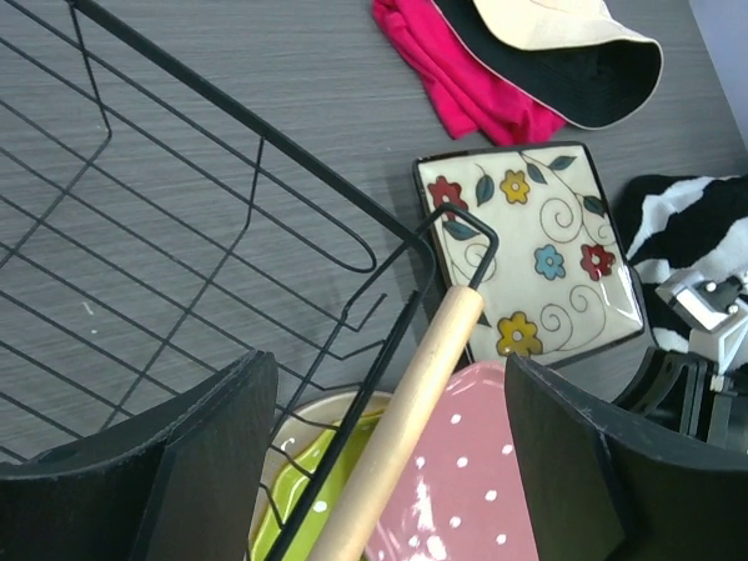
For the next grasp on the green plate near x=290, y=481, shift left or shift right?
left
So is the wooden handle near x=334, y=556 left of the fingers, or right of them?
left
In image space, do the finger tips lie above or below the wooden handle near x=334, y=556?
above
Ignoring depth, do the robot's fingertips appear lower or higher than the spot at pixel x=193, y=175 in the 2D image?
lower
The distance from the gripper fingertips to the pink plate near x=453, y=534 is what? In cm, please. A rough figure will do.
25
